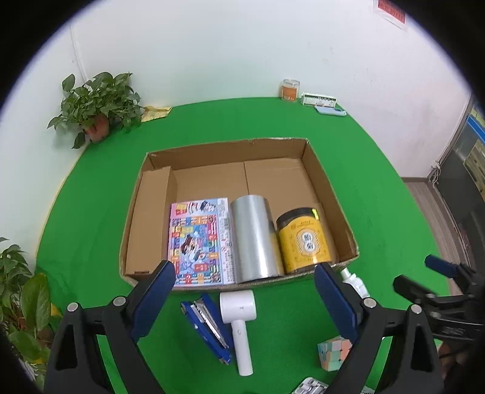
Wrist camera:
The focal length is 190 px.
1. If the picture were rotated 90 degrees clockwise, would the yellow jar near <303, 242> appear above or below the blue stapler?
below
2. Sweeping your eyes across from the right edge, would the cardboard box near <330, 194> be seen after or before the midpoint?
before
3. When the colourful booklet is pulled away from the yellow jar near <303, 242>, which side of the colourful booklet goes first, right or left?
left
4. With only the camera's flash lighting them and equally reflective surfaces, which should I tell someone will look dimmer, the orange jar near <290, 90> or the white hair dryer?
the orange jar
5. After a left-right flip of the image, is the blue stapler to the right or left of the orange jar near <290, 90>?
right
